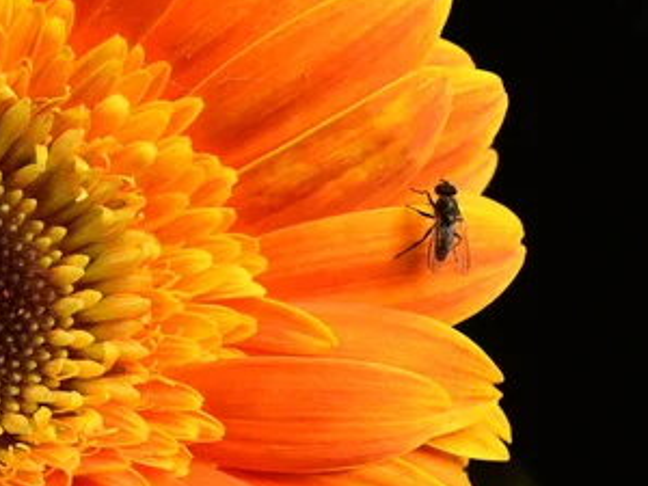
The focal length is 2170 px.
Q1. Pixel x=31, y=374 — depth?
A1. 0.151m

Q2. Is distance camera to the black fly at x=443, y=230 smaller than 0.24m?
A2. Yes

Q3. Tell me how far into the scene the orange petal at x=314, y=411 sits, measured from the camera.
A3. 0.133m

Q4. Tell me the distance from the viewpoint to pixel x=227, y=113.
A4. 0.136m

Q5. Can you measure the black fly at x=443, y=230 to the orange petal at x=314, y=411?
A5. 0.014m

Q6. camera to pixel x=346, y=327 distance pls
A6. 0.135m

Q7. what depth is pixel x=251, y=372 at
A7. 0.135m

